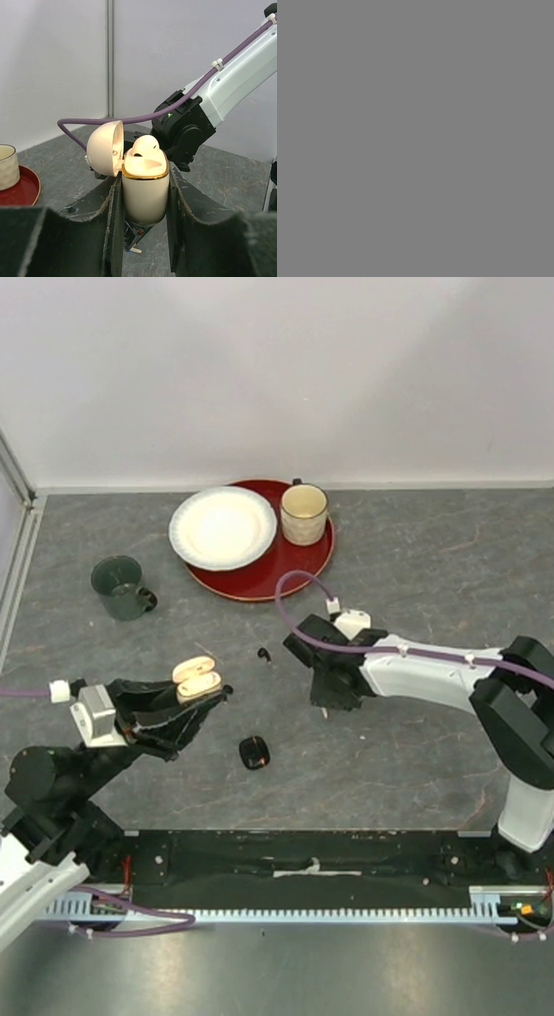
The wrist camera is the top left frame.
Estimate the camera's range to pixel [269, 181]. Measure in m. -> 0.649 m.
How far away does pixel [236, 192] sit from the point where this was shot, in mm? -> 596 mm.
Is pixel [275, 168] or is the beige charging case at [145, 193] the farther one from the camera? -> Pixel [275, 168].
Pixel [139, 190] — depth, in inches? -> 3.8 in.
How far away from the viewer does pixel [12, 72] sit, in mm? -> 686 mm.
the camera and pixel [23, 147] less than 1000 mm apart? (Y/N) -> Y.
